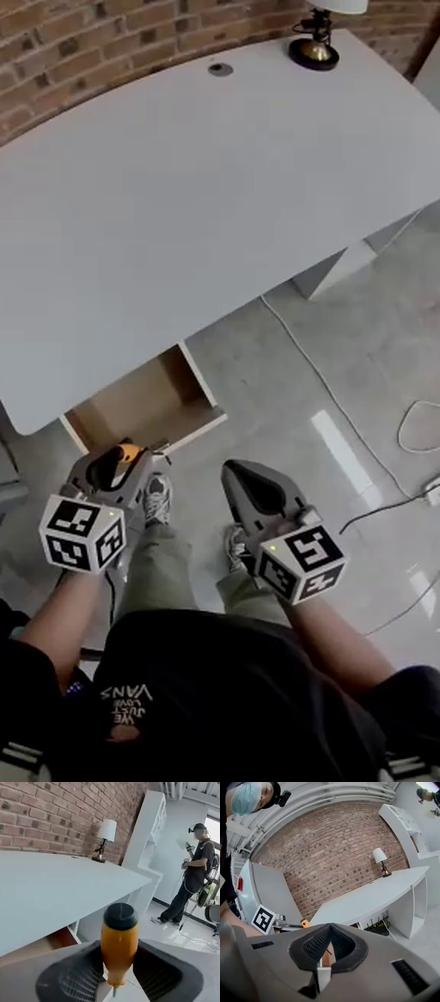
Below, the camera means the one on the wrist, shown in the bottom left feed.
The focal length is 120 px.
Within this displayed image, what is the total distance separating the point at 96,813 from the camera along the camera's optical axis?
945mm

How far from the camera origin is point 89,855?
115.0 centimetres

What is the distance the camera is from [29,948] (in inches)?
13.72

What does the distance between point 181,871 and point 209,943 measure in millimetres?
1674

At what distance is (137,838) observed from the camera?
1585mm

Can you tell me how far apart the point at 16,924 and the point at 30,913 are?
0.131ft

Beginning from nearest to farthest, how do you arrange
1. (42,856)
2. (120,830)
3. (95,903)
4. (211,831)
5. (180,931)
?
1. (95,903)
2. (42,856)
3. (120,830)
4. (180,931)
5. (211,831)

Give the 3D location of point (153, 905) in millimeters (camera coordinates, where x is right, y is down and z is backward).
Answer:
(1054, 325, -2693)

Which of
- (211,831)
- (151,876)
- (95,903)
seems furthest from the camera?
(211,831)

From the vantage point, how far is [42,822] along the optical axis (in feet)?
1.969

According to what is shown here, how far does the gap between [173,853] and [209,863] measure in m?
1.242

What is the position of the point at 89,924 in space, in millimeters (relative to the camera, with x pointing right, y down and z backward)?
(-202, 316, -1114)

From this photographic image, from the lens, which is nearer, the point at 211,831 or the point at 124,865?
the point at 124,865

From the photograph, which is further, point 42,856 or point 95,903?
point 42,856

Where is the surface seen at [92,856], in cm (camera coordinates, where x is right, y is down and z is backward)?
(-19.0, -37.4, -119.0)

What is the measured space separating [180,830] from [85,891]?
2974 mm

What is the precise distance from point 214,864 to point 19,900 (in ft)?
7.210

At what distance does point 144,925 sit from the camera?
1747mm

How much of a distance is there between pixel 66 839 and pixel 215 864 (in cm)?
206.3

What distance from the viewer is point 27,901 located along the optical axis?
24.6cm

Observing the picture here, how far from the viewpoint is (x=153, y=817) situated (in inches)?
55.75

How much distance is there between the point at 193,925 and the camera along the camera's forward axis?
7.232 ft

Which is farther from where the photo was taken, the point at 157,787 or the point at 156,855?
the point at 156,855
